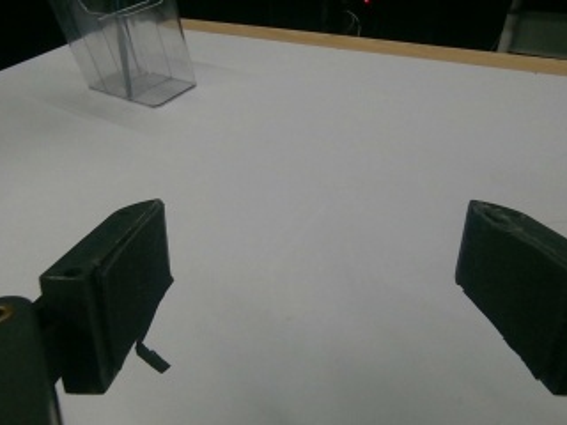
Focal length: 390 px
Q: Give the depth of the organizer seen at <133, 48> relative to the camera.
A. 20 in
B. 14 in
A: B
Q: The spot at pixel <401, 94> or the spot at pixel <387, 169>: which one is nearer the camera?
A. the spot at pixel <387, 169>
B. the spot at pixel <401, 94>
A: A
Q: How much distance separates the camera from the spot at pixel <142, 45>?
A. 7 in
B. 14 in
C. 27 in
A: B
Q: What's the depth of the spot at pixel <426, 112> in this frame?
A. 62 in
B. 13 in
C. 136 in
D. 28 in
A: B
Q: Ranking the spot at pixel <504, 404> and the spot at pixel <463, 296> by distance from the camera, which comes out farther?
A. the spot at pixel <463, 296>
B. the spot at pixel <504, 404>
A: A
Q: What depth would a depth sensor at the camera report for the spot at pixel <479, 151>?
A. 5 in
B. 24 in
C. 11 in
D. 52 in
A: C
Q: What is the Euclidean distance between the organizer seen at <133, 48> and the spot at pixel <463, 296>?
A. 4 in
B. 3 in
C. 13 in
D. 8 in
A: C
